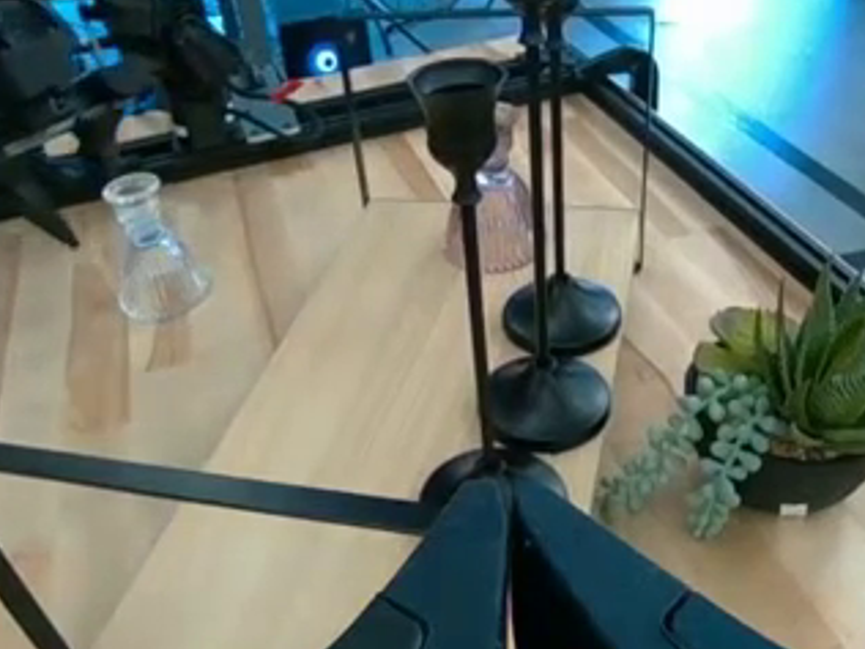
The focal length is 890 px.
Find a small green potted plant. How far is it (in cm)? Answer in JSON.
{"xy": [814, 387], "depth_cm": 39.1}
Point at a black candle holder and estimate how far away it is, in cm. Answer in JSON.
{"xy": [455, 86], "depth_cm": 35.7}
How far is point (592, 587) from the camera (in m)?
0.077
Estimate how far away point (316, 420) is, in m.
0.477
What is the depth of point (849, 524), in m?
0.443
